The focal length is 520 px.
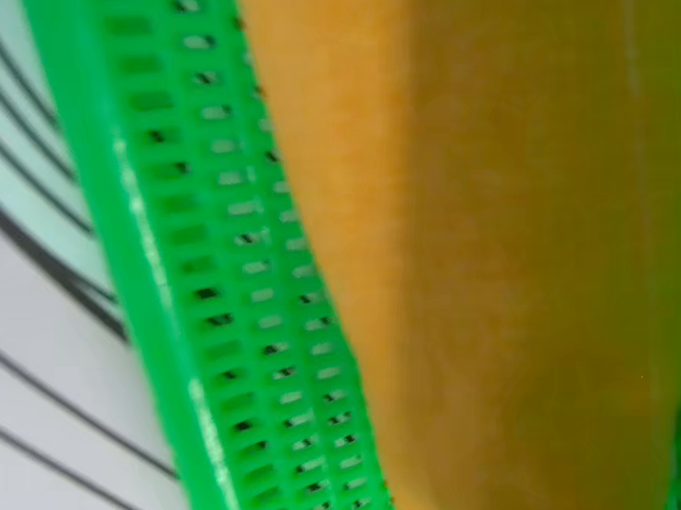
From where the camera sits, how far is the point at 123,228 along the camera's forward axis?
13.9cm

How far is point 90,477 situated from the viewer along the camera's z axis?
15.9 centimetres

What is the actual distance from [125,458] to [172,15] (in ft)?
0.35

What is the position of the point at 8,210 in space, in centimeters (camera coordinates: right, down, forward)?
(-7.3, -0.8, 14.8)

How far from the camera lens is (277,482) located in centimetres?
14.9

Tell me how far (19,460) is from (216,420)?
5.0cm

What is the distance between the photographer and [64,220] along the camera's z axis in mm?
150

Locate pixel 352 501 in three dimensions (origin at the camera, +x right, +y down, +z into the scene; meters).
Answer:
(0.004, 0.069, 0.154)

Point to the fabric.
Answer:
(497, 275)

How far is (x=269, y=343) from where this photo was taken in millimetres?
145

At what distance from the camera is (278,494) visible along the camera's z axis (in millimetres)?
150

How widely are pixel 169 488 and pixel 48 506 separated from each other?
0.091 ft

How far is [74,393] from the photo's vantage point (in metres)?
0.16

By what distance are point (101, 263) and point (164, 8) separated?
5.9 cm

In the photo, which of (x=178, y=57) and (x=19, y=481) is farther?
(x=19, y=481)

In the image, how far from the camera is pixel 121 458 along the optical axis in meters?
0.16
